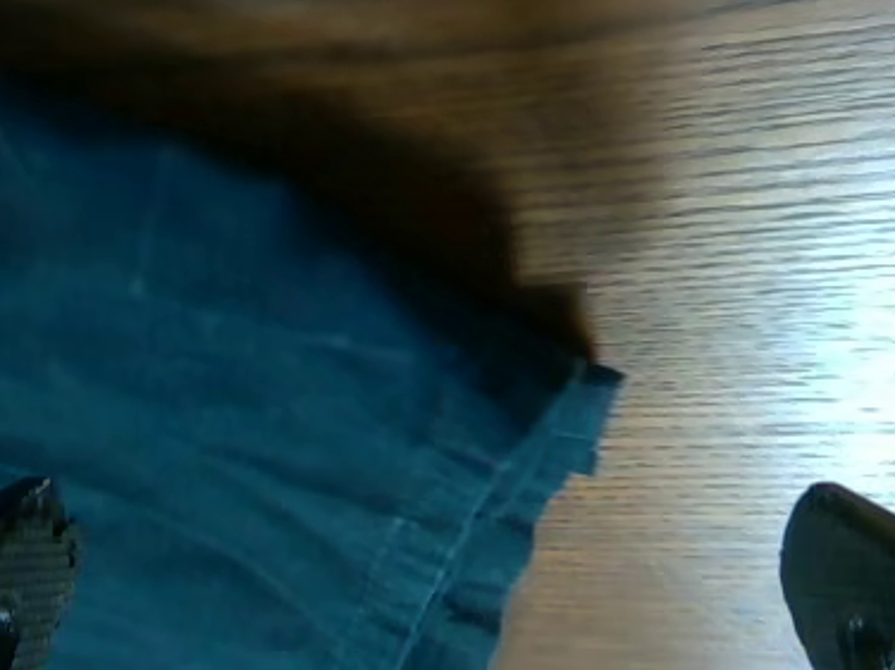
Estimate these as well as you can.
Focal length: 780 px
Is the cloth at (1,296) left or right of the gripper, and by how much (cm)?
About 7.8 centimetres to the left.
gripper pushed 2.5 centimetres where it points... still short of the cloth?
yes
